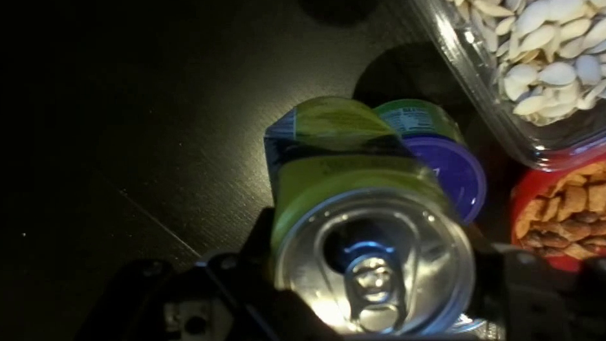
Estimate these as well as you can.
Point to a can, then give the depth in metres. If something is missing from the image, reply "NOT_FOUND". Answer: 370,217, 0.137 m
